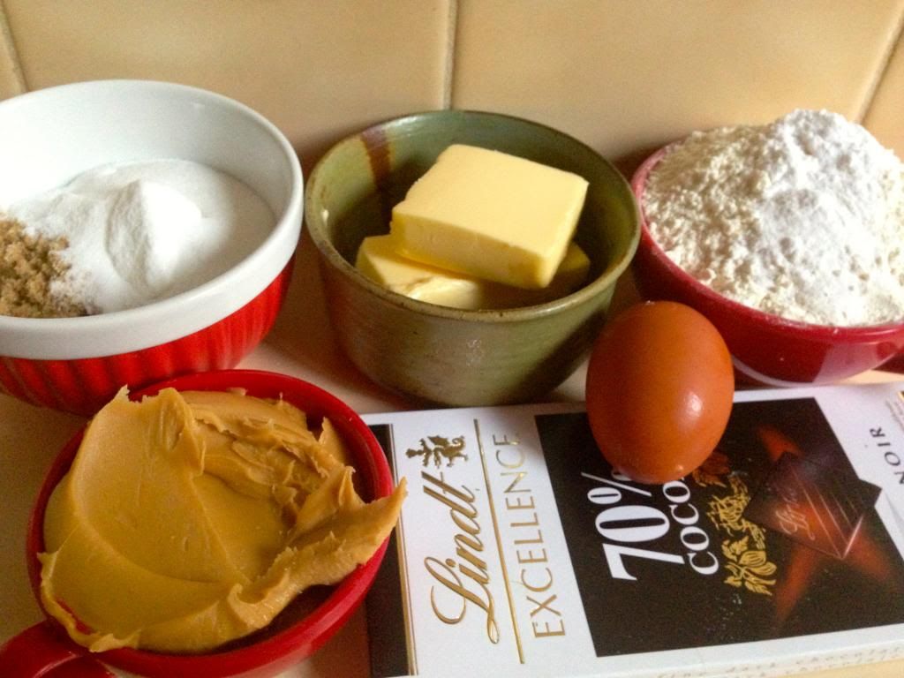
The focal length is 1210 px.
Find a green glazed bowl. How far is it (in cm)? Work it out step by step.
Position in the image: (451, 333)
Edges: (307, 194), (600, 327)
Span in the image = sqrt((600 - 307)**2 + (327 - 194)**2) = 322 px
Physical span ~ 10.7 cm
Distance from the camera = focal length * physical span / span in the image = 1210 * 10.7 / 322 = 40.2 cm
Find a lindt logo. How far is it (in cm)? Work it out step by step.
Position in the image: (464, 538)
Edges: (438, 436), (492, 642)
Span in the image = sqrt((492 - 438)**2 + (642 - 436)**2) = 213 px
Physical span ~ 6.5 cm
Distance from the camera = focal length * physical span / span in the image = 1210 * 6.5 / 213 = 36.9 cm
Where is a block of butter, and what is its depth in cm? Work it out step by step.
Position in the image: (460, 284)
Edges: (355, 266), (579, 286)
Span in the image = sqrt((579 - 355)**2 + (286 - 266)**2) = 225 px
Physical span ~ 7.6 cm
Distance from the camera = focal length * physical span / span in the image = 1210 * 7.6 / 225 = 40.9 cm
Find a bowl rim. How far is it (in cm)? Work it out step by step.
Position in the image: (451, 312)
Edges: (305, 206), (633, 258)
Span in the image = sqrt((633 - 305)**2 + (258 - 206)**2) = 332 px
Physical span ~ 10.4 cm
Distance from the camera = focal length * physical span / span in the image = 1210 * 10.4 / 332 = 37.9 cm
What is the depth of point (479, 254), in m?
0.398
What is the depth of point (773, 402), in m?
0.421
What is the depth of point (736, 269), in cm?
41.0
